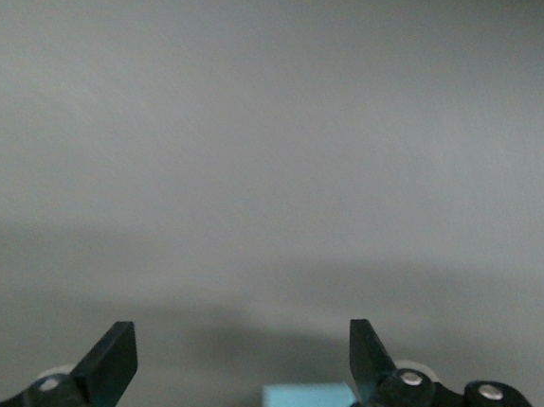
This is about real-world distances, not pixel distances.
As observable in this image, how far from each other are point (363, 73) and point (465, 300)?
0.171 meters

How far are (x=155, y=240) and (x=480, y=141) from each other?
22.9cm

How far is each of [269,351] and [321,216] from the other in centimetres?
10.0

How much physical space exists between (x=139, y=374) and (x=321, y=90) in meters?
0.228

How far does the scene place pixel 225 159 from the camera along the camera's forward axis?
0.243m

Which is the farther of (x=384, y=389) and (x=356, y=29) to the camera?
(x=356, y=29)

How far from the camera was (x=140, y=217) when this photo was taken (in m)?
0.243

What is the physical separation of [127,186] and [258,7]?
0.478ft

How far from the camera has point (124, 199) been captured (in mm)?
242

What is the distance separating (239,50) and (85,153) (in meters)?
0.121

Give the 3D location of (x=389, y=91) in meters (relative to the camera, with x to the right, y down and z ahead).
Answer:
(0.078, -0.075, 0.245)

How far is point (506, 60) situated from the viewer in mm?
247

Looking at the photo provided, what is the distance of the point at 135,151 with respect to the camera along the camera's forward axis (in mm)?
240

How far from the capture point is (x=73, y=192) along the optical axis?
0.240 metres

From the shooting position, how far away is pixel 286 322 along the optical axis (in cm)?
25.0

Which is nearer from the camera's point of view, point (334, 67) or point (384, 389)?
point (384, 389)

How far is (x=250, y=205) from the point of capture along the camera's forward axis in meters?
0.245

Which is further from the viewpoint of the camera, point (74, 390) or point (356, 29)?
point (356, 29)

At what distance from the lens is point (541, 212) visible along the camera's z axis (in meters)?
0.254

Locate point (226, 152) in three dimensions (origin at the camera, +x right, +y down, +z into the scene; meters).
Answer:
(-0.030, -0.033, 0.243)

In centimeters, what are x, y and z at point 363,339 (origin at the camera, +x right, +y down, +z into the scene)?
(3.3, 4.9, 13.2)
